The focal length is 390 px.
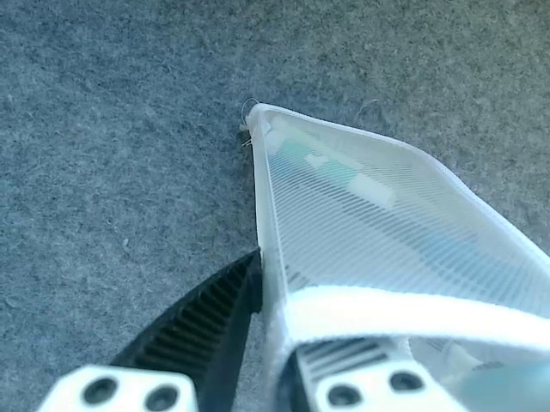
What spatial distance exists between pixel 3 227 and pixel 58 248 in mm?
37

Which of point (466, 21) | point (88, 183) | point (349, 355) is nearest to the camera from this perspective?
point (349, 355)

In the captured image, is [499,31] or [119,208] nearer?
[119,208]

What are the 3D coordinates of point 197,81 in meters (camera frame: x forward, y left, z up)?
(0.283, 0.058, 0.090)

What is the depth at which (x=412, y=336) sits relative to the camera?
0.09 meters

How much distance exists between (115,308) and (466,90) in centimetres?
32.1

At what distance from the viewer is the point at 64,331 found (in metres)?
0.26

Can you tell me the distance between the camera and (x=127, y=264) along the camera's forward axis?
26.5 cm

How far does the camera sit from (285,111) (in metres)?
0.28

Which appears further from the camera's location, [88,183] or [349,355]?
[88,183]

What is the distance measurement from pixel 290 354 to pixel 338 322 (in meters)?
0.01

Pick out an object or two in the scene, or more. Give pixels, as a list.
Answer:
- mesh pouch (370, 215)

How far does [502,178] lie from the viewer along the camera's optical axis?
329 millimetres

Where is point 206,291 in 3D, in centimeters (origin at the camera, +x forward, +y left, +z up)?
(11.0, 2.0, -2.4)

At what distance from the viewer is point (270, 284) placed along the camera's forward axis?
12.0cm

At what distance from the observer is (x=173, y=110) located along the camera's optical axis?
10.97 inches

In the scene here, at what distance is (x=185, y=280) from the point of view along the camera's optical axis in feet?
0.89

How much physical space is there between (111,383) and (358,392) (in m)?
0.05
